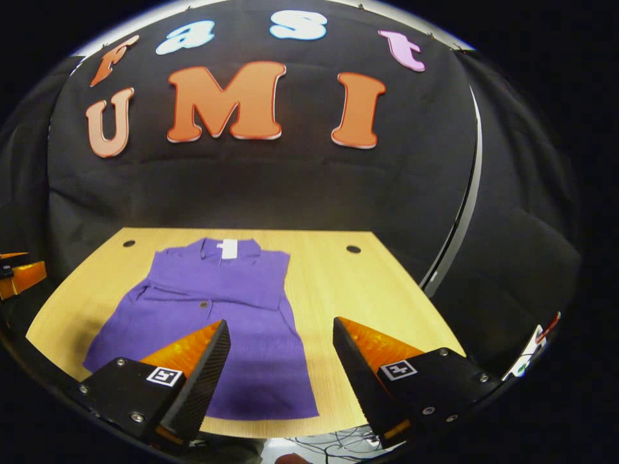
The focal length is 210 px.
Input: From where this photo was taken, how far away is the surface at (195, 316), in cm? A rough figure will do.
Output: Looks like 34 cm.
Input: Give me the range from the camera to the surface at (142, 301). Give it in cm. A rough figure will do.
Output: Somewhere near 33 cm.
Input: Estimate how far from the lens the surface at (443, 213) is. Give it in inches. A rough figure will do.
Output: 31 in, roughly.
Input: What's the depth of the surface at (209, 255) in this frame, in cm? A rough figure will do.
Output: The camera is 57 cm from the surface at (209, 255).
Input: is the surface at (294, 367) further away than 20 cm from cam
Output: Yes
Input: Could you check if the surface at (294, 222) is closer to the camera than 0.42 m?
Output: No
